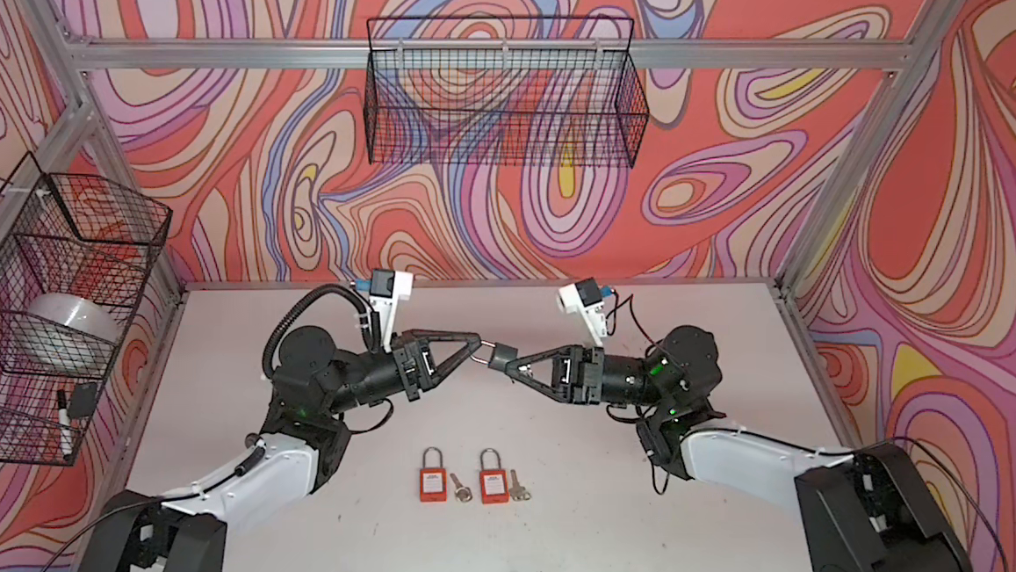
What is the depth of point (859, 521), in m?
0.49
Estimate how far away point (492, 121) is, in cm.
104.0
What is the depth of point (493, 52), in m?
0.91
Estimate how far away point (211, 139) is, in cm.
104.6
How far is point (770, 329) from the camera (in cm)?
119.9
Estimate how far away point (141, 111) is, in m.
1.00
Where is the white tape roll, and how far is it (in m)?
(64, 314), 0.753 m
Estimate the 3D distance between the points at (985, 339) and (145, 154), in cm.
123.6
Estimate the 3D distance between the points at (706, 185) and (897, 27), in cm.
33.4
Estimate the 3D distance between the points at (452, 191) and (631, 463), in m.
0.55
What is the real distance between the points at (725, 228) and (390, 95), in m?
0.66
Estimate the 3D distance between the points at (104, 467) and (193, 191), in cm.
48.0
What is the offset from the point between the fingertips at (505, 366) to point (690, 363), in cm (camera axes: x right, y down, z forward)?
18.7, -0.6, -8.3
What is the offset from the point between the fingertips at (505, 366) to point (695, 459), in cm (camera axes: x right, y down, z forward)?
19.3, 9.4, -7.9
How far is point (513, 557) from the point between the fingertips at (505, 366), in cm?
31.0
